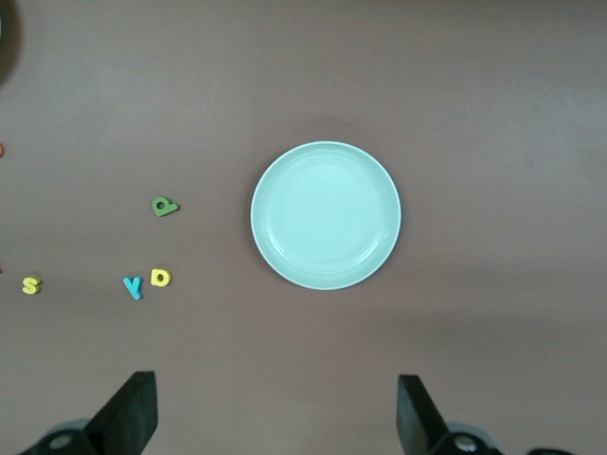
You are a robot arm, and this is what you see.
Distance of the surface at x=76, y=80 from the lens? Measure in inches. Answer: 21.5
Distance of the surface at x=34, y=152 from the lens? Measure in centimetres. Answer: 56.1
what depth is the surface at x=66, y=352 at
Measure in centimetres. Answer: 60.4
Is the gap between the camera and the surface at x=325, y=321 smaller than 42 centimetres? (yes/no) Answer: No
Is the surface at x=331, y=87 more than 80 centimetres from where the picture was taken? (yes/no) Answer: No
